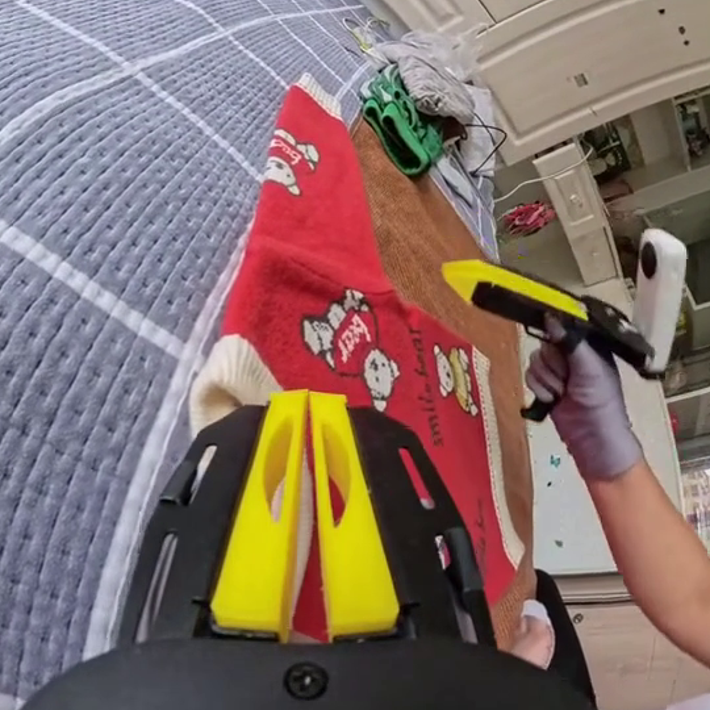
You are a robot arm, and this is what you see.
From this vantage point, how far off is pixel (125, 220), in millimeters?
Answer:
Looks like 304 mm.
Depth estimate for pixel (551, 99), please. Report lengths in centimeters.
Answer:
Roughly 179.6 cm from the viewpoint.
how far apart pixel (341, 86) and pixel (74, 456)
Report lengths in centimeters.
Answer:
Best guess: 106.9 cm.
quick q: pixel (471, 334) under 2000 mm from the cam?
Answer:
Yes
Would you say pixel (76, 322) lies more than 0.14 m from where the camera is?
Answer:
Yes
